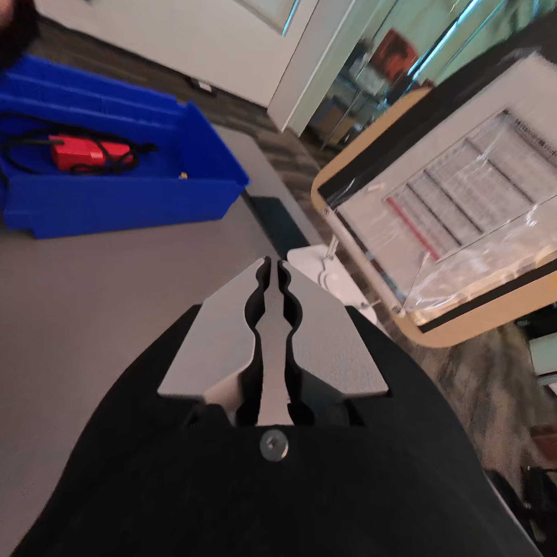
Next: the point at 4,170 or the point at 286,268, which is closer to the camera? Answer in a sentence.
Between the point at 4,170 and the point at 286,268, the one that comes first in depth is the point at 286,268.
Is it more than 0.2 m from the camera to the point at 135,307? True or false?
true
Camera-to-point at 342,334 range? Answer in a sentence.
The point at 342,334 sits 0.082 m from the camera.
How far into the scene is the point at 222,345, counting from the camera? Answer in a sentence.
The point at 222,345 is at a depth of 0.078 m.
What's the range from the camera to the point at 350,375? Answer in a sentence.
The point at 350,375 has a depth from the camera of 0.069 m.
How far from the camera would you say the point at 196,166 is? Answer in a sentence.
From where the picture was taken, the point at 196,166 is about 0.467 m away.
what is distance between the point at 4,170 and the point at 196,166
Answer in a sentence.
The 3D distance between the point at 4,170 and the point at 196,166 comes to 0.264 m.
